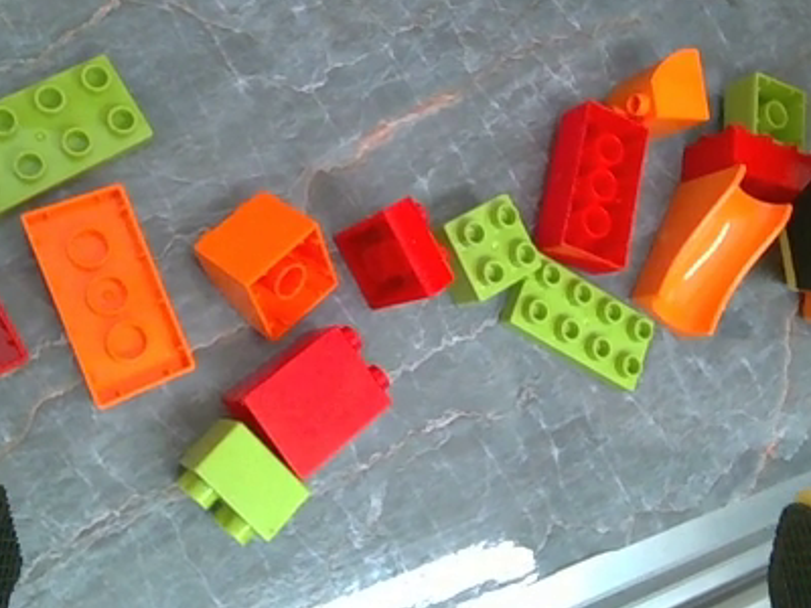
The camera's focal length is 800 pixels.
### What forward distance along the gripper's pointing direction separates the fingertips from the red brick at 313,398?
About 0.129 m

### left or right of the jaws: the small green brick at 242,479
Left

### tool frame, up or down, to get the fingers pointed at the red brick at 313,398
Down

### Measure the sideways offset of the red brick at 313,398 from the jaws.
0.025 m left

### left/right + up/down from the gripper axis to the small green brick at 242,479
0.044 m left and 0.096 m down

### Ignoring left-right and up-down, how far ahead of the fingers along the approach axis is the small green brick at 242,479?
About 0.109 m

